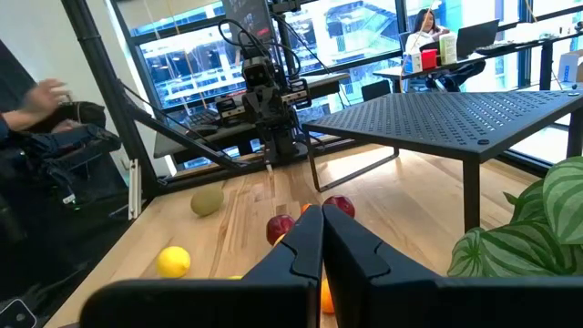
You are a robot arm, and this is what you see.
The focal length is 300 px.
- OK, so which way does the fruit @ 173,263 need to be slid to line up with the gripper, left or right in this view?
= right
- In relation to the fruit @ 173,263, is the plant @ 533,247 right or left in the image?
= right
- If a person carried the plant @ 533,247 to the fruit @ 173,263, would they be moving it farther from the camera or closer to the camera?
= farther
